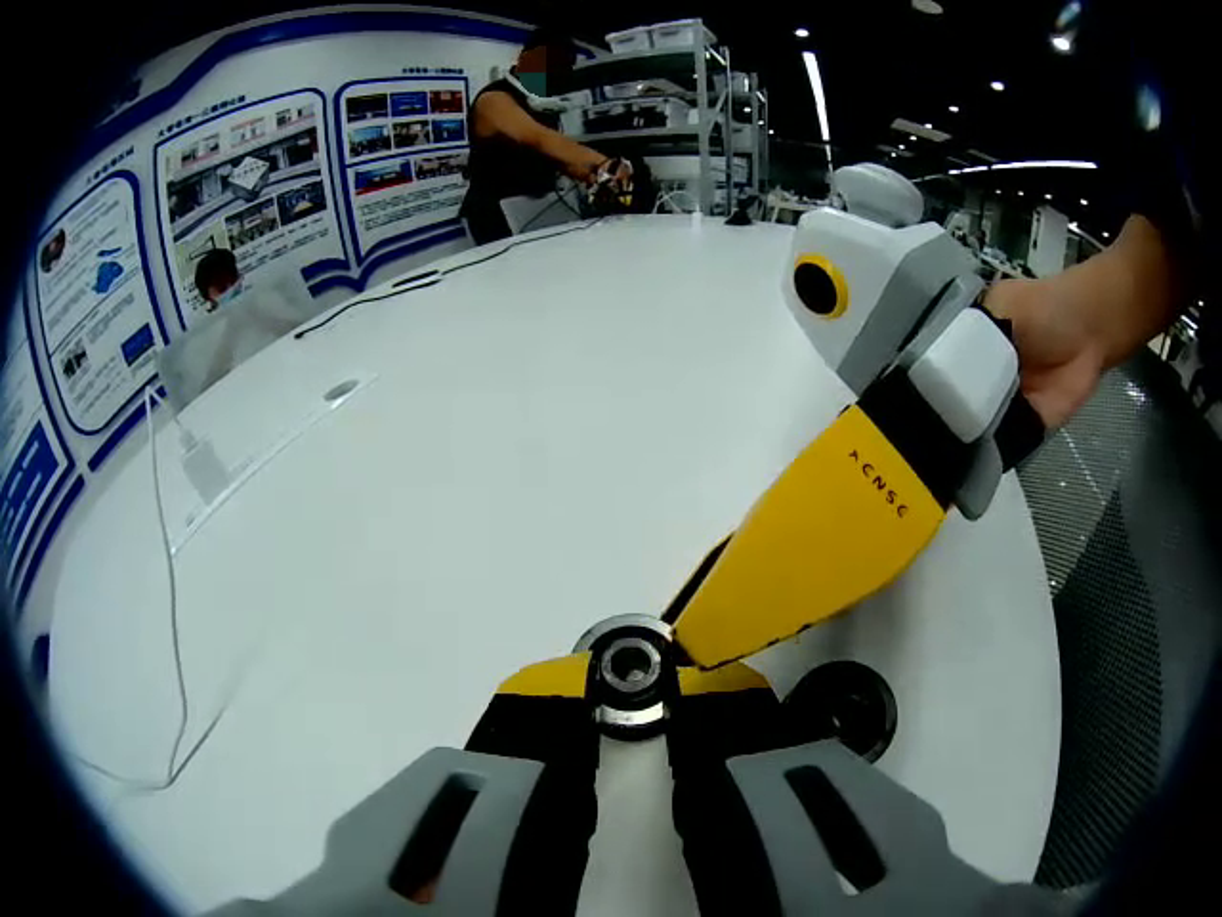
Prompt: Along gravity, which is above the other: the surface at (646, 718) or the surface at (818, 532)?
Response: surface at (818, 532)

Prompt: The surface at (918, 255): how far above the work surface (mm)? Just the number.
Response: 134

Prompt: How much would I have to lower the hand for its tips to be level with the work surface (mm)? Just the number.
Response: 27

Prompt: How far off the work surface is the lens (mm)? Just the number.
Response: 146

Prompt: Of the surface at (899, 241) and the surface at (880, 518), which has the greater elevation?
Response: surface at (899, 241)

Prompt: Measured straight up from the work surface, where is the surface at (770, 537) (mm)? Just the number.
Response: 81

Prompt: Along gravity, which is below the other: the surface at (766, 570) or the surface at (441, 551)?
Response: surface at (441, 551)

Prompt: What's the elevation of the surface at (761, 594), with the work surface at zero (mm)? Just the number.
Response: 73

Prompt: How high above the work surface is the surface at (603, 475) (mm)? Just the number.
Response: 0

